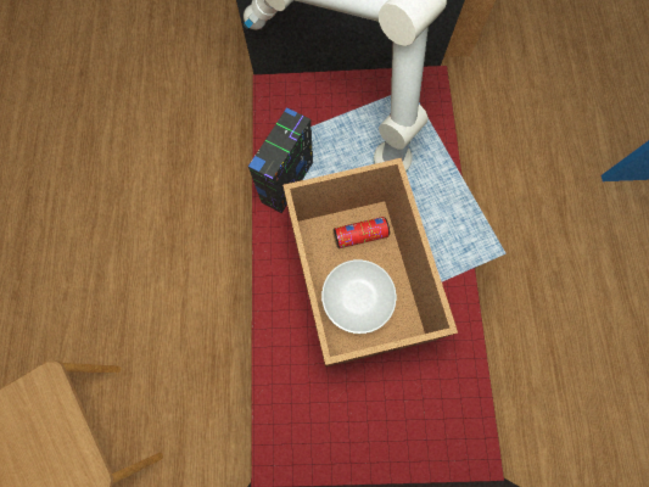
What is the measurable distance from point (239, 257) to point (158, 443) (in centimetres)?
79.3

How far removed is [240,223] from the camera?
2002mm

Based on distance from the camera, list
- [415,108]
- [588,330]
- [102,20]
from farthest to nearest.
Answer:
[102,20] → [588,330] → [415,108]

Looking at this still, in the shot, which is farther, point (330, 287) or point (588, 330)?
point (588, 330)

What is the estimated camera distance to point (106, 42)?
2276 mm

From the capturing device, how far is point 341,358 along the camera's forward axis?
86.9 centimetres

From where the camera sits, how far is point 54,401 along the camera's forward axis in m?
1.36

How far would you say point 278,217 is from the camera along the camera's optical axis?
3.881 ft

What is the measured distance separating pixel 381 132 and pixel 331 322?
0.46 meters

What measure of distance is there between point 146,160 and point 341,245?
1.36 m

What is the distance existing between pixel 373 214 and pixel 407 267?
16.5 cm

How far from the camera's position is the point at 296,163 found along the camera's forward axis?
3.558ft

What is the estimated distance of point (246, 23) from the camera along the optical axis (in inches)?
41.83

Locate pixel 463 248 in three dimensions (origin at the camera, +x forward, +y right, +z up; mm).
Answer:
(1158, 348, -14)

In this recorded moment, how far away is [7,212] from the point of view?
6.626ft

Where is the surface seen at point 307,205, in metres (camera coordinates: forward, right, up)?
(1.082, -0.040, 0.091)

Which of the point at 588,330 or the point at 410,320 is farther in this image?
the point at 588,330
